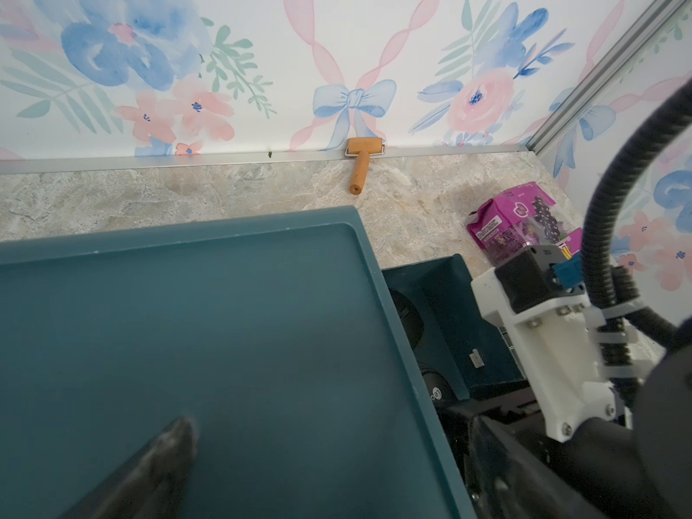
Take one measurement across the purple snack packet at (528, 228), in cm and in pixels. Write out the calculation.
Physical size ≈ 13.6 cm
Endpoints: (490, 258), (557, 207)
Apparent size = √((557 − 490)² + (258 − 207)²) = 84 px
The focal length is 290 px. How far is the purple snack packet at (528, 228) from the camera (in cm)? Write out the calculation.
Depth = focal length × physical size ÷ apparent size = 290 × 13.6 ÷ 84 = 47.0 cm
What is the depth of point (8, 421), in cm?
8.8
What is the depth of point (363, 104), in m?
0.481
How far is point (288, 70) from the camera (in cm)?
40.3
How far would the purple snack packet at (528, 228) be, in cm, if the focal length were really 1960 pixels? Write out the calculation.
Depth = focal length × physical size ÷ apparent size = 1960 × 13.6 ÷ 84 = 317.3 cm
